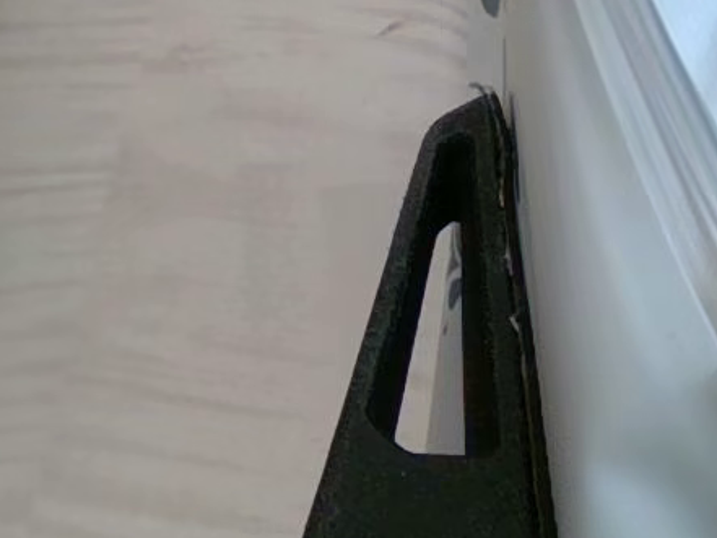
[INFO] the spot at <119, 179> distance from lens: 13.8in
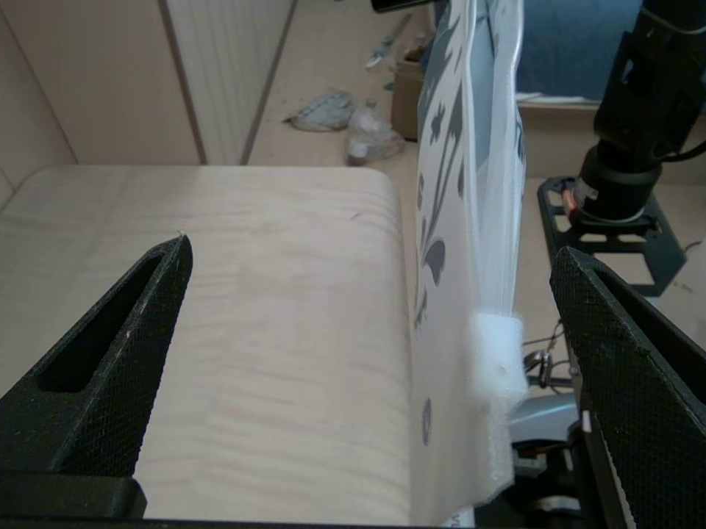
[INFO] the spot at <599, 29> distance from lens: 46.5in
